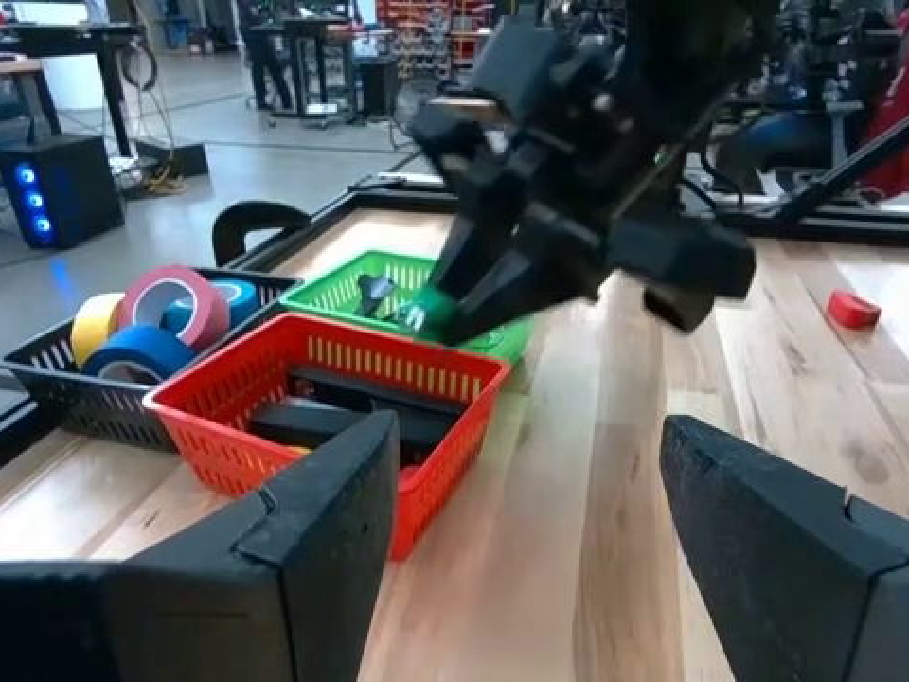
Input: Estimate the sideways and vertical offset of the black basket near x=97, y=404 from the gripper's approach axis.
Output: left: 8.8 in / down: 3.6 in
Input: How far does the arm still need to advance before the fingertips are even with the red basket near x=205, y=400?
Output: 8.1 in
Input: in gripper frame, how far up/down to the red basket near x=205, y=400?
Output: down: 3.4 in
